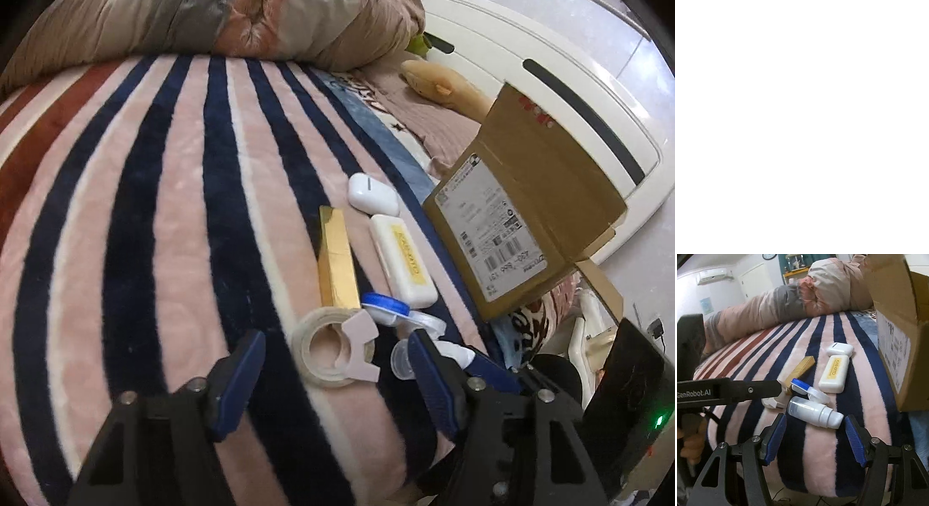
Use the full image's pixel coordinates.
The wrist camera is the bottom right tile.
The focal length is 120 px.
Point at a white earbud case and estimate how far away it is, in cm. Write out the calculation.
Location: (839, 349)
Edge pixels: (826, 349), (854, 350)
Size in pixels = √((854 − 826)² + (350 − 349)²) = 28 px
Physical size ≈ 5.4 cm
Distance = focal length × physical size ÷ size in pixels = 120 × 5.4 ÷ 28 = 23.1 cm
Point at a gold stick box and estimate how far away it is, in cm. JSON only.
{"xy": [801, 368], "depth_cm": 19.8}
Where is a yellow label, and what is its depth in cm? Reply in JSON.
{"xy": [833, 373], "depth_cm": 17.0}
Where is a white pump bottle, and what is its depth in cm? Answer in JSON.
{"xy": [814, 411], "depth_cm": 12.6}
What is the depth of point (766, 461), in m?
0.060
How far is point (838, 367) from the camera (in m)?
0.179
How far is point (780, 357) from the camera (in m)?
0.275
